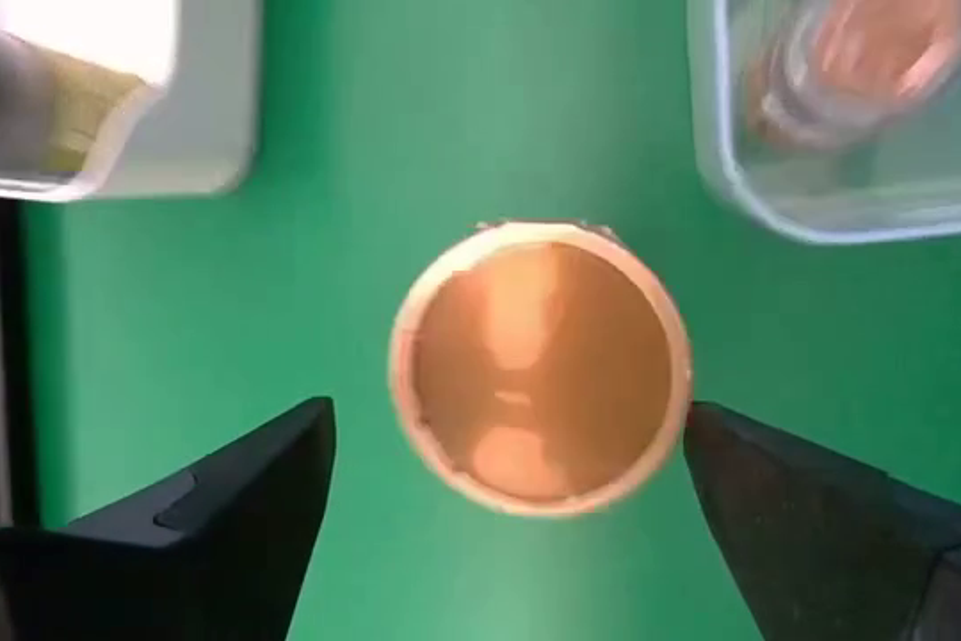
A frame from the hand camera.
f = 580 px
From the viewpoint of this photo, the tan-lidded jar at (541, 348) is 4.5 in away.
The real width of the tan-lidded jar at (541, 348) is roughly 2.3 in.
